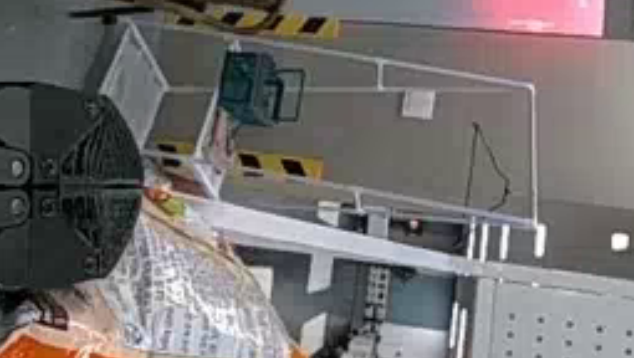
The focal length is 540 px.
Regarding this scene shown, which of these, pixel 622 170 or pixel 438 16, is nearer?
pixel 622 170

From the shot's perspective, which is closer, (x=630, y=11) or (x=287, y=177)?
(x=287, y=177)

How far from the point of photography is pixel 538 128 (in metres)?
2.102

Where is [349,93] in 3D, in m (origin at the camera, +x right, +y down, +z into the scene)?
(0.134, -0.355, 2.243)

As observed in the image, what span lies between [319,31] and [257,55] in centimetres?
51.2

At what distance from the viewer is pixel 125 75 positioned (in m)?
2.054

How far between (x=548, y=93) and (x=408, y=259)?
192.2 centimetres

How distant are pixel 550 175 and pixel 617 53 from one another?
1.832 ft

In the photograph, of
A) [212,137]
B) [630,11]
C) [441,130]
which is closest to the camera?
[212,137]

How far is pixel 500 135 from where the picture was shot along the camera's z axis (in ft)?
6.884

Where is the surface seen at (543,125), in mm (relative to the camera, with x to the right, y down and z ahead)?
(887, -209, 2100)

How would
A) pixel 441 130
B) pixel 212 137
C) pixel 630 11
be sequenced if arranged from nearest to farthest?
pixel 212 137
pixel 441 130
pixel 630 11

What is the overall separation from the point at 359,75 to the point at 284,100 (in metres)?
0.328

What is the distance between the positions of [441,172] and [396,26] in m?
0.667

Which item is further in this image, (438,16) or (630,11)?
(630,11)

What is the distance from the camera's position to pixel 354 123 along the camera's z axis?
221.9 centimetres

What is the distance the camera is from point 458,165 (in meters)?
2.115

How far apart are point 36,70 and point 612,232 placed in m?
2.464

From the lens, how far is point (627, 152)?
2022 millimetres

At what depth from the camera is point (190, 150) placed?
2211 millimetres

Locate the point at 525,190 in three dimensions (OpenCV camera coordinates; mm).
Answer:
(798, 43, 2046)

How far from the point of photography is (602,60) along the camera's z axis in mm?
2103

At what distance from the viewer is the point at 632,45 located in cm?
209.4
